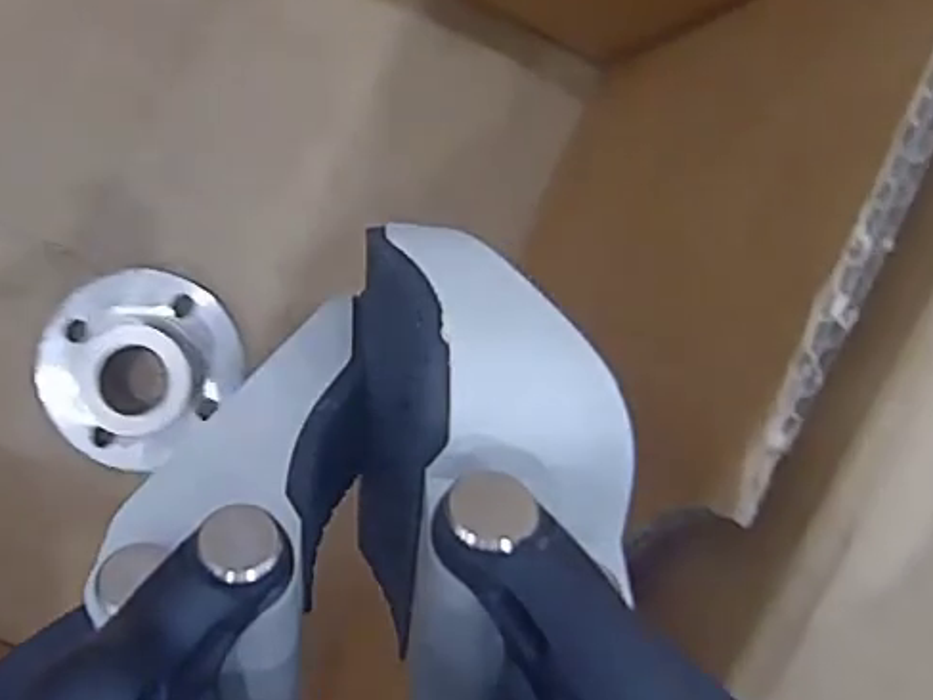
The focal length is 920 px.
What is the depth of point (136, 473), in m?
0.260
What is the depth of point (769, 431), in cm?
11.7
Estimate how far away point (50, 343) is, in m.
0.248
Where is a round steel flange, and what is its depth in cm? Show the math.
Pixel: (142, 354)
Edges: (61, 433), (206, 289)
Size in pixels = √((206 - 61)² + (433 - 289)²) = 204 px
True size ≈ 5.5 cm
Depth = focal length · true size / size in pixels = 920 · 5.5 / 204 = 24.8 cm
